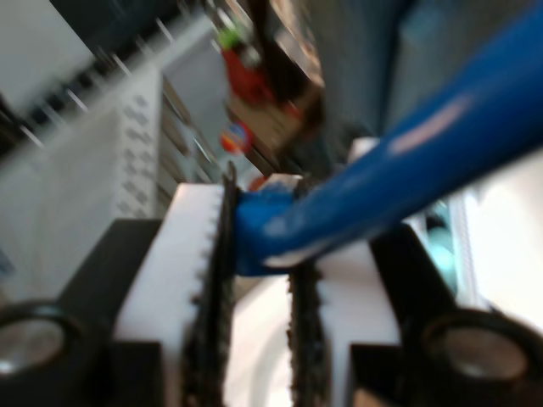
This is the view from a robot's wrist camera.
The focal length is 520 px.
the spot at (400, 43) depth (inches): 43.2
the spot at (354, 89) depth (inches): 46.1
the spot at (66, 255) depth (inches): 140.8
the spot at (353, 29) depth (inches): 39.6
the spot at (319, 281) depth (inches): 3.0
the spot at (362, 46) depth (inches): 41.3
